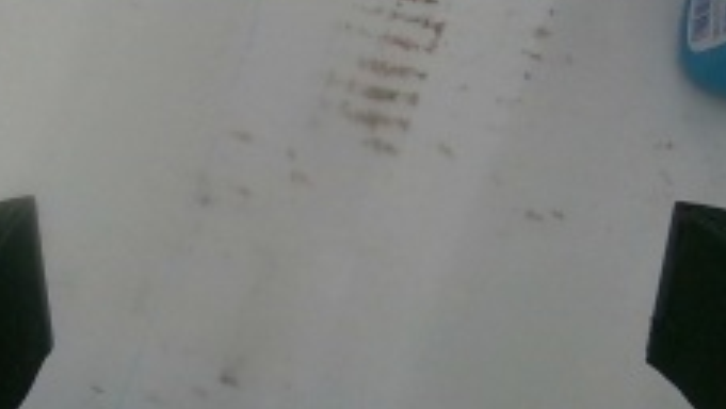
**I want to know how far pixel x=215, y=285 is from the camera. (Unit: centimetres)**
28.4

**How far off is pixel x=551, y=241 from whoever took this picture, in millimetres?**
290

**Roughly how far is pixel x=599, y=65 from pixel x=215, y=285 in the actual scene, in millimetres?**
181

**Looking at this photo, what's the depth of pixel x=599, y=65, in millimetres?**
293

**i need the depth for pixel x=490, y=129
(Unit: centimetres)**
29.1

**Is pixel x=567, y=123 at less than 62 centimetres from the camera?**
Yes

